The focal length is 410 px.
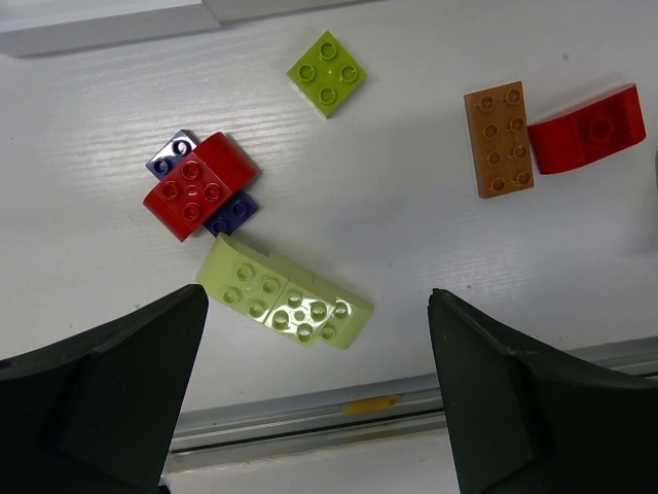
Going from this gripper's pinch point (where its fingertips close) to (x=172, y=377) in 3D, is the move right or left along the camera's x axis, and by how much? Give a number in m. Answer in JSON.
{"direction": "left", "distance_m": 0.041}

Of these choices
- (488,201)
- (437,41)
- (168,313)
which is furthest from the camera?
(488,201)

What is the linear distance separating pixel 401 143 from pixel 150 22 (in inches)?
5.98

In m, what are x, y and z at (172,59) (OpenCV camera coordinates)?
(-0.090, -0.109, 0.229)

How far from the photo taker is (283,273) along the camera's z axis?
9.12 inches

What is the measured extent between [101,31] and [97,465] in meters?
0.223

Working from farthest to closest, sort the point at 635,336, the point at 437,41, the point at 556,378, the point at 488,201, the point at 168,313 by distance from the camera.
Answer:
1. the point at 635,336
2. the point at 488,201
3. the point at 437,41
4. the point at 168,313
5. the point at 556,378

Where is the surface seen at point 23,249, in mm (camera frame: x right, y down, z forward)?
(-194, -1, 254)

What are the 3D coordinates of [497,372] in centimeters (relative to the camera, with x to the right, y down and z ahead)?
(3.6, 2.6, 8.6)

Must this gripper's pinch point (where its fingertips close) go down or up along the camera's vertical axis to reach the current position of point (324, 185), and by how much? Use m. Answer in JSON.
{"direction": "up", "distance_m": 0.057}

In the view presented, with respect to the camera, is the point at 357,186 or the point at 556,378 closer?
the point at 556,378

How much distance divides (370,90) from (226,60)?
0.278 feet

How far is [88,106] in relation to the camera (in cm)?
23.4

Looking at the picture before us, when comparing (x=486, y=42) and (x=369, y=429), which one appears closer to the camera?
(x=486, y=42)

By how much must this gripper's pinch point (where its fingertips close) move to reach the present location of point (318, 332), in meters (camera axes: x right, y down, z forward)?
(0.000, 0.031, 0.084)

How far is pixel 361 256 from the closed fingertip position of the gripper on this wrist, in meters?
0.118

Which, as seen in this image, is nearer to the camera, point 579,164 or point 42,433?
point 42,433

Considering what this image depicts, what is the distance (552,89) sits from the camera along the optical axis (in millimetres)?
240

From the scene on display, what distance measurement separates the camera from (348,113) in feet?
0.788

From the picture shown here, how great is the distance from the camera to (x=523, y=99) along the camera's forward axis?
0.235 meters

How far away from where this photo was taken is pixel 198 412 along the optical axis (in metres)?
0.288

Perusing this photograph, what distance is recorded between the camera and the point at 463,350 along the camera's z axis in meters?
0.108

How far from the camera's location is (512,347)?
3.48 inches

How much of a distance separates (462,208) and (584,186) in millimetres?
80

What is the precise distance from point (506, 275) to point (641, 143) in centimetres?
11.5

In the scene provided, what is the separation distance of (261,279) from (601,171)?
0.731 feet

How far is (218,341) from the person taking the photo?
0.275 metres
